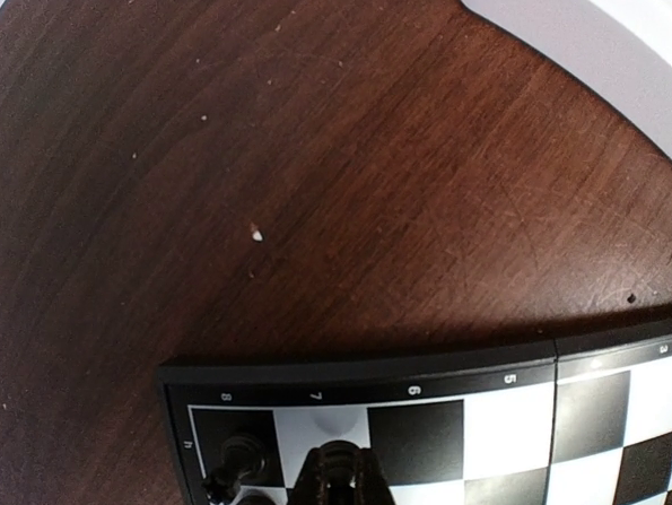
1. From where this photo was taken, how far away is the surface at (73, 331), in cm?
14.9
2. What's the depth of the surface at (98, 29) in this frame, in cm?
15.1
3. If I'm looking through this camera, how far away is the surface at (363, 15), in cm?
13.3
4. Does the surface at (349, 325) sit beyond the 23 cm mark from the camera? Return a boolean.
False
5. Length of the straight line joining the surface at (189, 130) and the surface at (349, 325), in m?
0.099
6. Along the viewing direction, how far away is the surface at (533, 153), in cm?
12.4
